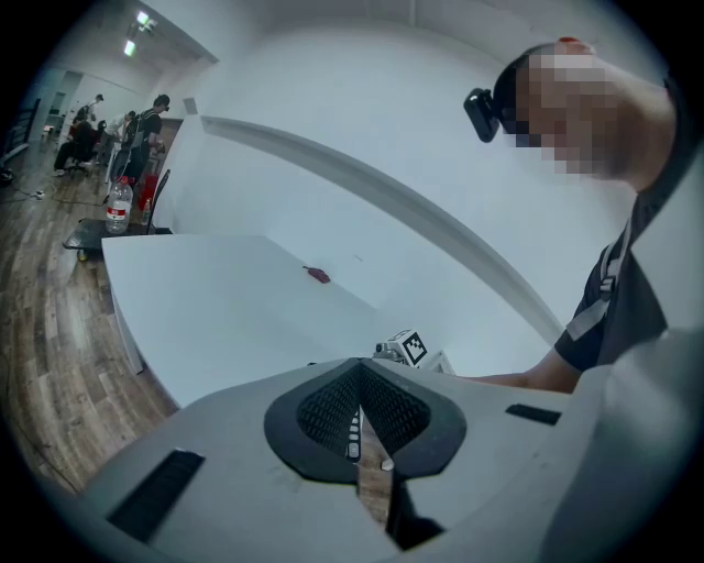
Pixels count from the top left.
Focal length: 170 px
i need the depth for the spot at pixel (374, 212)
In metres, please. 0.885 m
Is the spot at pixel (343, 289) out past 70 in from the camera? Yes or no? no
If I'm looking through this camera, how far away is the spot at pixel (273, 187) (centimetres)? 99.9 cm
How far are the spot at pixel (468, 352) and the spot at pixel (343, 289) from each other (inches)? 35.9 in
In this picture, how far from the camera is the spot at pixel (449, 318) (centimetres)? 89.6 cm
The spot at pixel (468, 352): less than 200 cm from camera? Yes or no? yes
